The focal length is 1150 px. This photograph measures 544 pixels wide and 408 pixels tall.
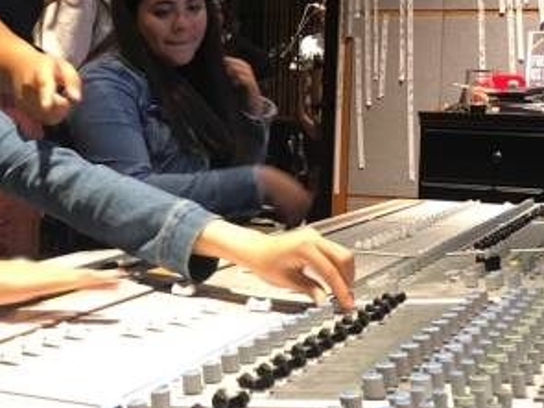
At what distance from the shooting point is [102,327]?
1.10 m

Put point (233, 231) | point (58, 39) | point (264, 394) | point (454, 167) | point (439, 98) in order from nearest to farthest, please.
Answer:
point (264, 394), point (233, 231), point (58, 39), point (454, 167), point (439, 98)

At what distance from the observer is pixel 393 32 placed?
15.0 ft

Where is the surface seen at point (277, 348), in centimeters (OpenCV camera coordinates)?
(0, 13, 101)

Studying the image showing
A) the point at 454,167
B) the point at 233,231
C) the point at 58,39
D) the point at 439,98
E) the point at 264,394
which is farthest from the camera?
the point at 439,98

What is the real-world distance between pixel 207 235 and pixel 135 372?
1.53 feet

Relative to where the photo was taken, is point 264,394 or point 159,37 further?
point 159,37

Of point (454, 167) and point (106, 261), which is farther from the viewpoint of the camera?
point (454, 167)

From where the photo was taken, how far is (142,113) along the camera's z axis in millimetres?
2311

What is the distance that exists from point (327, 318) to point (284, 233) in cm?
23

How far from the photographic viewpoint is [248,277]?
1.42m

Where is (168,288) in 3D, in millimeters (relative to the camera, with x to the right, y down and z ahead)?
(-120, 98, 1338)

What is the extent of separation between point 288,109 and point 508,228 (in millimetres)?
1907

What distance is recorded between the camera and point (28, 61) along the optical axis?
1503 mm

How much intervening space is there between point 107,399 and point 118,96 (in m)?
1.49

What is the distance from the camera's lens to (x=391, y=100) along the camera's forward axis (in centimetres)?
459

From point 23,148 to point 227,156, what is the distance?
78 centimetres

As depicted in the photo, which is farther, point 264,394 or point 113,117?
point 113,117

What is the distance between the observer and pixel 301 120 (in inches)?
164

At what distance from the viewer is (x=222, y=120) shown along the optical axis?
94.7 inches

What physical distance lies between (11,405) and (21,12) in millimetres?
1077

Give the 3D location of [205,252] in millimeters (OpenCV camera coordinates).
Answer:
(-80, 58, 1389)

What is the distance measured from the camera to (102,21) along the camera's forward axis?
7.56 ft
